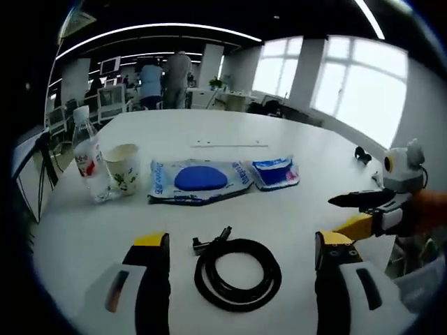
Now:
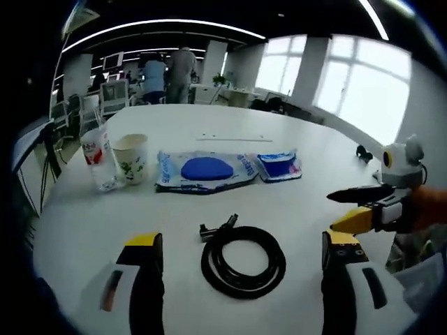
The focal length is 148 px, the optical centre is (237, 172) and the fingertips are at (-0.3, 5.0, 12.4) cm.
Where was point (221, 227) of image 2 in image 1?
[214, 241]
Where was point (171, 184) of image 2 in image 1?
[164, 195]
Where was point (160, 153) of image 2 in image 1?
[153, 163]
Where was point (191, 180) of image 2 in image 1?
[185, 191]
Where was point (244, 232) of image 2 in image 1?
[238, 245]
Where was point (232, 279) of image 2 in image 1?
[225, 293]
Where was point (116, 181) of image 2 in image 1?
[110, 191]
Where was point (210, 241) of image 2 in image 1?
[203, 254]
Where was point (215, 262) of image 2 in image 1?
[208, 275]
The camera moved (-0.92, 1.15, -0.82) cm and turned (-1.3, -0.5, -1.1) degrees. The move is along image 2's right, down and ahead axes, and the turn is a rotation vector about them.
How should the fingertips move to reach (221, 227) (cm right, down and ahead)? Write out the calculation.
In image 1: (214, 241)
Lens distortion: small
Without the rotation = (214, 241) rotated by (1.3, 0.5, 1.1) degrees = (214, 236)
Disparity in y = 236 - 227 = 9 px, too small to triangulate
Estimated depth ≈ 20.1 cm
Right of the camera ≈ -2.4 cm
Down from the camera ≈ 7.9 cm
Offset = (right, down, depth) - fingertips = (-2.4, 7.9, 20.1) - (-0.3, 5.0, 12.4) = (-2.1, 2.9, 7.7) cm
Between the fingers? no
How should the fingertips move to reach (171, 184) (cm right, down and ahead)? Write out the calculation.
In image 1: (164, 195)
Lens distortion: small
Without the rotation = (164, 195) rotated by (1.3, 0.5, 1.1) degrees = (165, 190)
Disparity in x = 165 - 171 = -6 px, too small to triangulate
Estimated depth ≈ 25.1 cm
Right of the camera ≈ -12.1 cm
Down from the camera ≈ 2.2 cm
Offset = (right, down, depth) - fingertips = (-12.1, 2.2, 25.1) - (-0.3, 5.0, 12.4) = (-11.8, -2.8, 12.7) cm
Between the fingers? no
